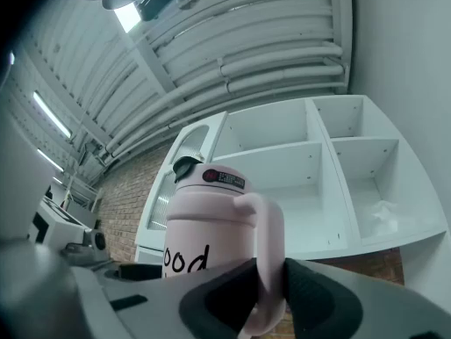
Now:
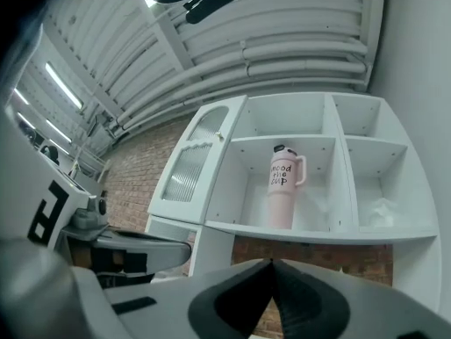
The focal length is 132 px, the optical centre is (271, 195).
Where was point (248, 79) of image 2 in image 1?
[230, 96]
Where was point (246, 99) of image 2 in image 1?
[227, 115]
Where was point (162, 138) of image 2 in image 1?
[151, 163]
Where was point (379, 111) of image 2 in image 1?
[363, 108]
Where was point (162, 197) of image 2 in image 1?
[148, 226]
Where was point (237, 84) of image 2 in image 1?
[219, 102]
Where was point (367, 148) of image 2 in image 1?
[356, 149]
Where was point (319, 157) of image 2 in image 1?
[307, 165]
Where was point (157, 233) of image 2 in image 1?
[147, 262]
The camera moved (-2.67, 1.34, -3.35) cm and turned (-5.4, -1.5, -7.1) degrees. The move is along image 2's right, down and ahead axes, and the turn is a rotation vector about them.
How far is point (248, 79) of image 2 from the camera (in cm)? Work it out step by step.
Match in image 1: (230, 96)
Lens distortion: too large to triangulate
Depth ≈ 96.6 cm
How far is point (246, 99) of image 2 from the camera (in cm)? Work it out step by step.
Match in image 1: (227, 115)
Lens distortion: too large to triangulate
Depth ≈ 57.9 cm
